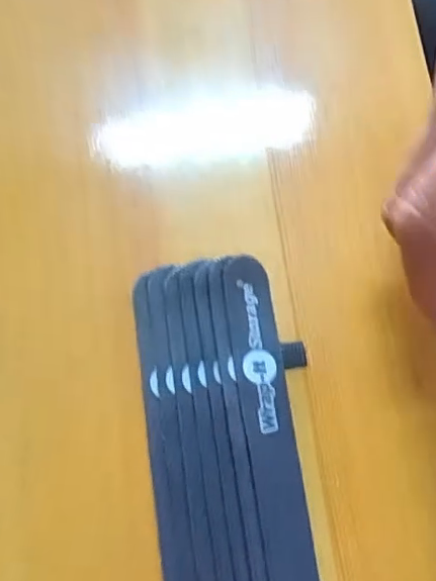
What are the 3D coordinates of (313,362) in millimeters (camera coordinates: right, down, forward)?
(37, 29, 211)

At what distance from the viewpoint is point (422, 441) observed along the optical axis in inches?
7.87

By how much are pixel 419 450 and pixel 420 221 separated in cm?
8.8

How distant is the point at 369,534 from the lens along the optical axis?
191 mm

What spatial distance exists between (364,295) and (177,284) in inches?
2.85

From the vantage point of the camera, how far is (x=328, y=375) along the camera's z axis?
20.9 centimetres

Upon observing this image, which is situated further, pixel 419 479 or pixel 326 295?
pixel 326 295

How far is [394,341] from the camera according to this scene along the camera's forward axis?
0.212 m

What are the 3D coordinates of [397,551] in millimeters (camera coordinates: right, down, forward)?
(64, 94, 188)

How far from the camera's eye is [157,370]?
210 millimetres

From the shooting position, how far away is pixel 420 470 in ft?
0.647

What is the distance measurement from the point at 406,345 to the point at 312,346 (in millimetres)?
36

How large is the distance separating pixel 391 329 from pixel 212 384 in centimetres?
7.2

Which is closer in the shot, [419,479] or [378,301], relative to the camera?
[419,479]

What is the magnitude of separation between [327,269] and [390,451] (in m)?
0.074

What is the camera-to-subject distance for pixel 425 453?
199mm

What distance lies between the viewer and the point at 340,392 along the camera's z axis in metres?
0.207

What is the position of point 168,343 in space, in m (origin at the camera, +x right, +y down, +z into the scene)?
(-0.018, 0.021, 0.212)

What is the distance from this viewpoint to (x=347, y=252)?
225 millimetres
